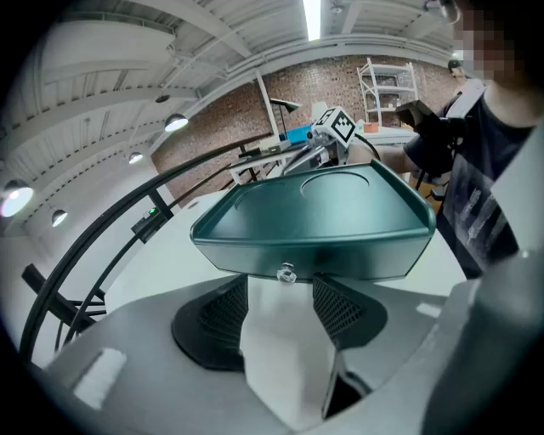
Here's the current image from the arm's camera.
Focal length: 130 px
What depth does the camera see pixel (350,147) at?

26.6 cm

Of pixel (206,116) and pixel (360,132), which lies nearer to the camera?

pixel (360,132)

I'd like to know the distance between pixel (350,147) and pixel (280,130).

333.5 cm

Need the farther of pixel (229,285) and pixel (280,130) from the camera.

pixel (280,130)

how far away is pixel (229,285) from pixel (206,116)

430.2 cm

